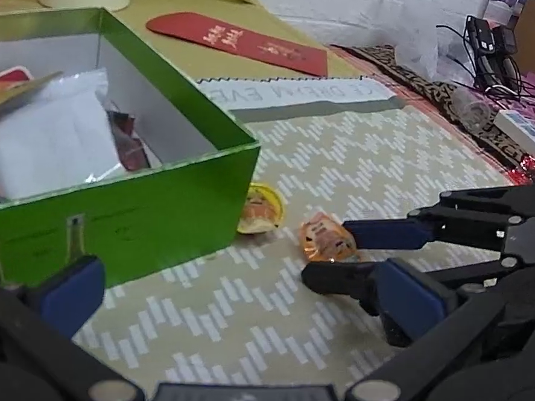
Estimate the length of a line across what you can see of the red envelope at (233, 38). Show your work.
True size: about 22.5 cm
Endpoints: (157, 17), (327, 64)
Size in pixels = sqrt((327 - 157)^2 + (64 - 17)^2) = 176 px
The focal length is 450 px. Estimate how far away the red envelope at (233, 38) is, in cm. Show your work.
Depth = focal length * true size / size in pixels = 450 * 22.5 / 176 = 57.5 cm
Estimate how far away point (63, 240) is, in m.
0.165
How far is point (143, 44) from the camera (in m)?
0.293
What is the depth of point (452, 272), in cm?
18.1
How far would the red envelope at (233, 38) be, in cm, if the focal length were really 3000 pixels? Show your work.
Depth = focal length * true size / size in pixels = 3000 * 22.5 / 176 = 383.5 cm
